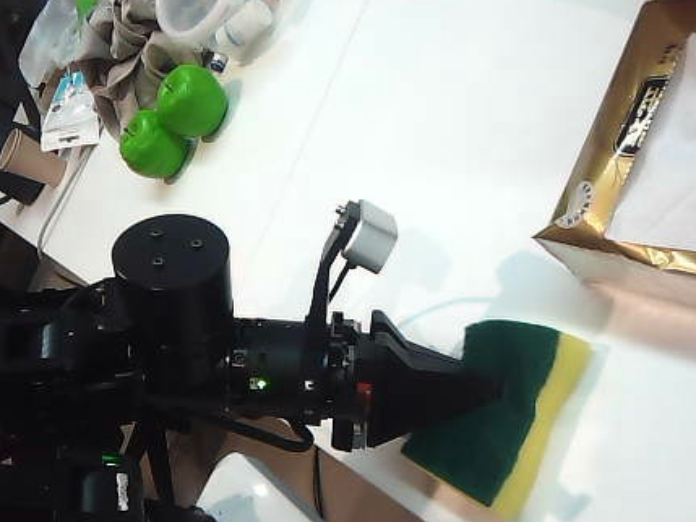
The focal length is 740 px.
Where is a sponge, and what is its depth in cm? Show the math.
Location: (487, 451)
Edge pixels: (457, 488), (539, 326)
Size in the image = √((539 - 457)² + (488 - 326)²) = 182 px
Real size ≈ 10.0 cm
Distance from the camera = focal length · real size / size in the image = 740 · 10.0 / 182 = 40.7 cm
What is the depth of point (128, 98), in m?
0.97
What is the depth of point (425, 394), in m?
0.41
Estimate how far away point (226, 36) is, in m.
0.87
